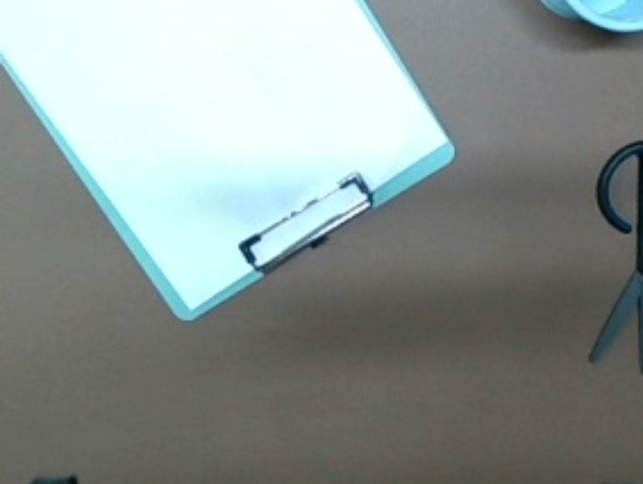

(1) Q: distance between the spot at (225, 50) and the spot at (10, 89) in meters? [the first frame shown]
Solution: Approximately 0.145 meters.
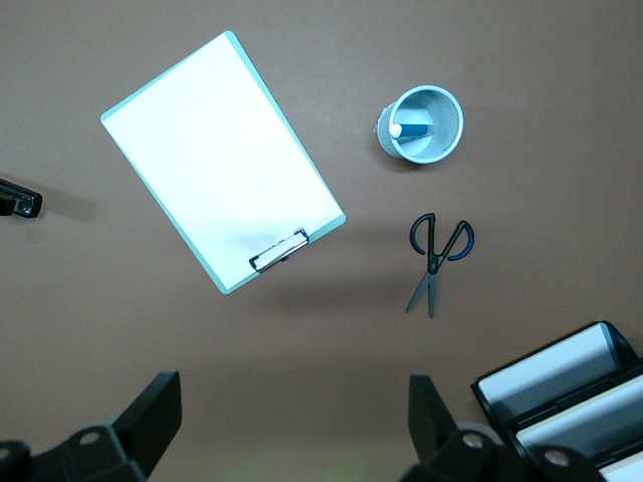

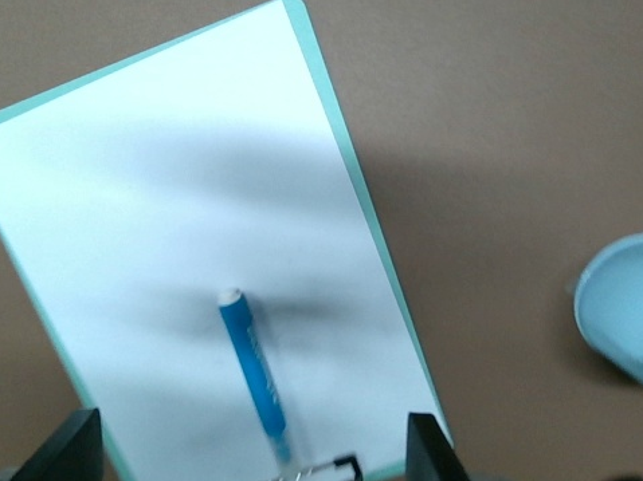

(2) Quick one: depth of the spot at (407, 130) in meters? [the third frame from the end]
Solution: I'd estimate 0.579 meters.
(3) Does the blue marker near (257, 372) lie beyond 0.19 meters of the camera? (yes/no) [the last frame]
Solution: Yes
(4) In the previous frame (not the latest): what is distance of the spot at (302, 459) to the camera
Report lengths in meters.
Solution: Maybe 0.658 meters.
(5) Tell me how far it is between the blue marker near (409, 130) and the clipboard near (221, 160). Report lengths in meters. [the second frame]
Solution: 0.264 meters or so.
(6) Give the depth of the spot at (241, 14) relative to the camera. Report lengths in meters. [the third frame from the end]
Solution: The camera is 0.569 meters from the spot at (241, 14).
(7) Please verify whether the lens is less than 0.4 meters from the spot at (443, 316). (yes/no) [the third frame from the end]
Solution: No
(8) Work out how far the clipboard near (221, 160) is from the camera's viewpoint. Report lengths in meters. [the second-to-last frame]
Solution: That's 0.557 meters.
